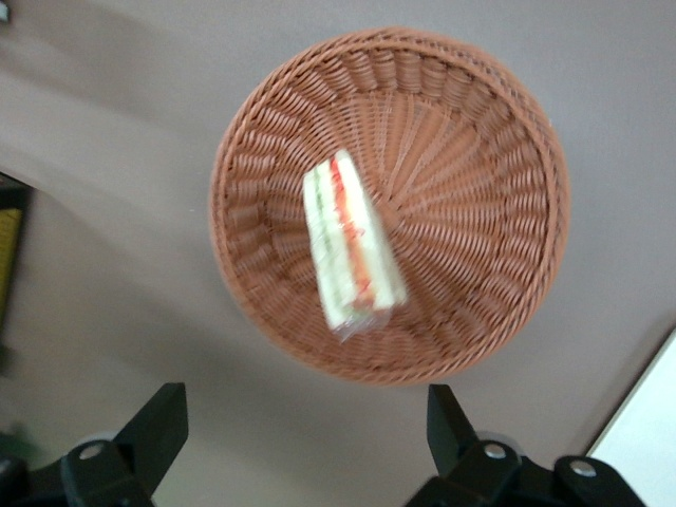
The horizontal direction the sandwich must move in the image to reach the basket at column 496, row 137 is right.
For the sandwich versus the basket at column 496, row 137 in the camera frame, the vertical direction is down.
